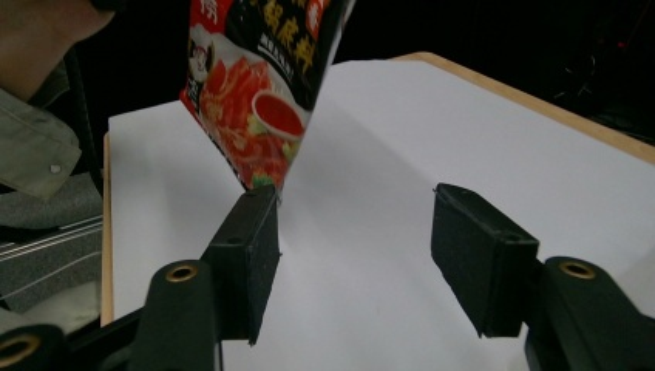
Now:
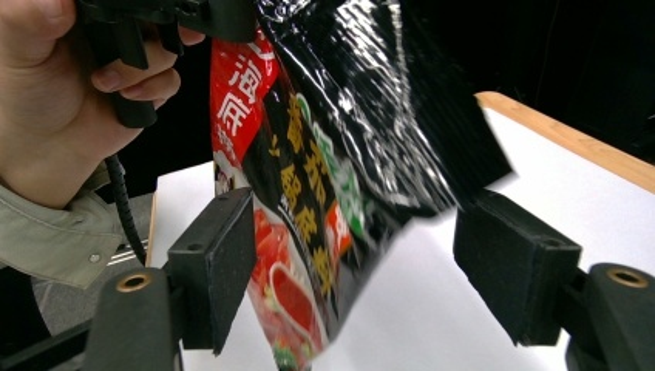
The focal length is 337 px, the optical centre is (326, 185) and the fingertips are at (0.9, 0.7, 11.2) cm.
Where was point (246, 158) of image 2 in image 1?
[227, 17]
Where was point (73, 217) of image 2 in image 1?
[37, 112]
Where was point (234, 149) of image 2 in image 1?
[216, 11]
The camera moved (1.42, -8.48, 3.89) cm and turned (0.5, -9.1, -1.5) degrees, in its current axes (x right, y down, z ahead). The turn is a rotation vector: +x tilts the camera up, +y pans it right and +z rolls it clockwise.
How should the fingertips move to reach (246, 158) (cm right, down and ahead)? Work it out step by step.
In image 1: (227, 17)
Lens distortion: small
Without the rotation = (227, 17) rotated by (-0.5, 9.1, 1.5) degrees = (287, 24)
Parallax in y = 24 − 158 = -134 px
Pixels from centre = 24 − 185 = -161 px
Depth = (focal length × move down − pixels from centre × move ahead) ÷ parallax = (337 × (-8.48) − (-161) × 3.89) ÷ (-134) = (-2857.76 − (-626.29)) ÷ (-134) = -2231.47 ÷ (-134) = 16.7 cm
Right of the camera = (x − centre x) × depth ÷ focal length = (246 − 326) × 16.7 ÷ 337 = -4.0 cm
Down from the camera = (y − centre y) × depth ÷ focal length = (158 − 185) × 16.7 ÷ 337 = -1.3 cm
From the fingertips = (right, down, depth) − fingertips = (-4.0, -1.3, 16.7) − (0.9, 0.7, 11.2) = (-4.9, -2.0, 5.5) cm
Between the fingers? no
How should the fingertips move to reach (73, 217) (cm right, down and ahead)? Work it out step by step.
In image 1: (37, 112)
Lens distortion: small
Without the rotation = (37, 112) rotated by (-0.5, 9.1, 1.5) degrees = (121, 117)
Parallax in y = 117 − 217 = -100 px
Pixels from centre = 117 − 185 = -68 px
Depth = (focal length × move down − pixels from centre × move ahead) ÷ parallax = (337 × (-8.48) − (-68) × 3.89) ÷ (-100) = (-2857.76 − (-264.52)) ÷ (-100) = -2593.24 ÷ (-100) = 25.9 cm
Right of the camera ≈ -19.7 cm
Down from the camera ≈ 2.5 cm
From the fingertips = (right, down, depth) − fingertips = (-19.7, 2.5, 25.9) − (0.9, 0.7, 11.2) = (-20.6, 1.8, 14.7) cm
Between the fingers? no
